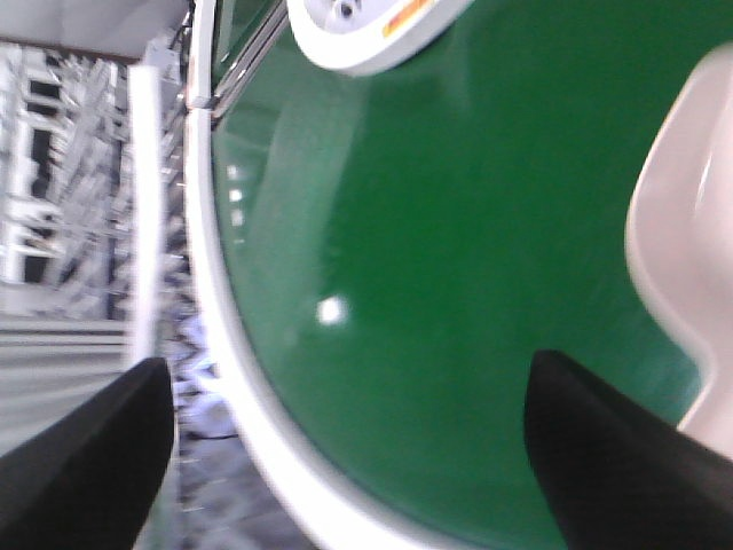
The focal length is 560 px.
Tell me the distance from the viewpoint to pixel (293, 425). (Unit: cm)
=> ~73.6 centimetres.
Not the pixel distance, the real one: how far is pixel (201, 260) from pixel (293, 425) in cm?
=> ~48.2 centimetres.
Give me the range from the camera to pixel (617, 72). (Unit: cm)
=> ~39.8 centimetres.
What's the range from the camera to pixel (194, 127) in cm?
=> ~127.4 centimetres.
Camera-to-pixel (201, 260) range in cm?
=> ~111.0 centimetres.
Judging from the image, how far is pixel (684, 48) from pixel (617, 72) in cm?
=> ~4.6 centimetres.
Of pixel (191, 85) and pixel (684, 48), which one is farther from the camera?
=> Pixel (191, 85).
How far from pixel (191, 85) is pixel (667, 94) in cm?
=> ~116.6 centimetres.
